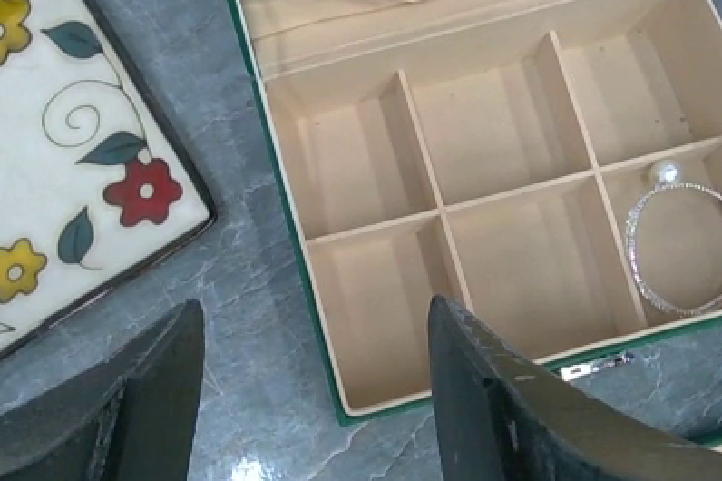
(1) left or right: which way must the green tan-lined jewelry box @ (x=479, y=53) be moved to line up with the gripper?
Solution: left
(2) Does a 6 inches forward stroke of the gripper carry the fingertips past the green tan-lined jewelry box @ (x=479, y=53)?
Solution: No.
